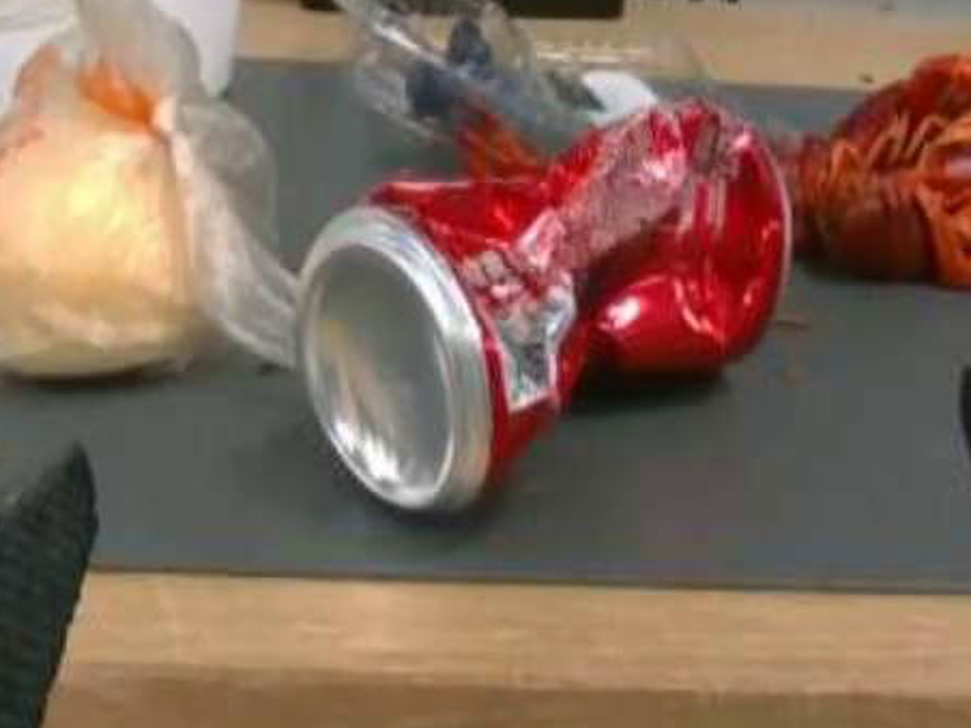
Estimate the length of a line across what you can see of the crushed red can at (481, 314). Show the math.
Real size: about 13.3 cm
Edge pixels: (314, 405), (771, 158)
Size in the image = sqrt((771 - 314)^2 + (405 - 158)^2) = 519 px
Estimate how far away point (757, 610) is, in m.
0.225
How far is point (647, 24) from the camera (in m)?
0.733
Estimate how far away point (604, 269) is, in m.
0.247
